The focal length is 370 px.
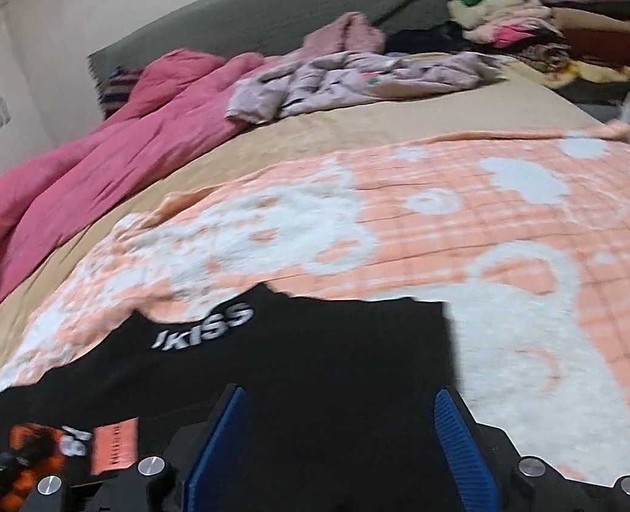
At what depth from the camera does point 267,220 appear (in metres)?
0.445

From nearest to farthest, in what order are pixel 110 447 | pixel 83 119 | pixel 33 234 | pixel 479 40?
pixel 110 447, pixel 33 234, pixel 479 40, pixel 83 119

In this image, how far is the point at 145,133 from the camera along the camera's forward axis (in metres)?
0.880

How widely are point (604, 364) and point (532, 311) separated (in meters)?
0.070

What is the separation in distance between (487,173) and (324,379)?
34.3 cm

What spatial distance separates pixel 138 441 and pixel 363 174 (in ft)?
1.355

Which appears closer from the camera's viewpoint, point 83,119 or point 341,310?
point 341,310

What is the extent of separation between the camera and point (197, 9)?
5.436 feet

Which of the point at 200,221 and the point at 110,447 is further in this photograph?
the point at 200,221

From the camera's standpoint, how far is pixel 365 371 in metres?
0.220

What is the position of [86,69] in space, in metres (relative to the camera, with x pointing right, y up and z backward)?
(-1.580, 1.331, -1.967)

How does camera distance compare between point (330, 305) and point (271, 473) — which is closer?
point (271, 473)

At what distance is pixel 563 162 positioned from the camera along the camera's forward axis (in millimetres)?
410

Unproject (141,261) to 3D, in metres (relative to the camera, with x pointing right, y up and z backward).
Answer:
(-0.237, -0.002, -0.468)

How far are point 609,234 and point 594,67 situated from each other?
1366 mm

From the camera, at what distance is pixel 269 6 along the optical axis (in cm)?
162.0

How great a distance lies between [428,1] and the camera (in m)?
1.492

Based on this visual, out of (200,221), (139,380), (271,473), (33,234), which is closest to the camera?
(271,473)

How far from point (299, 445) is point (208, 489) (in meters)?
0.139

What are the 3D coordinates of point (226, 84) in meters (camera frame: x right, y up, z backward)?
(-0.333, 0.642, -1.247)

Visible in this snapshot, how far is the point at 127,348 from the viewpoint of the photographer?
30.2cm

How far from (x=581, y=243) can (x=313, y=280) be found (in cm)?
25.5

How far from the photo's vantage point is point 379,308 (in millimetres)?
259
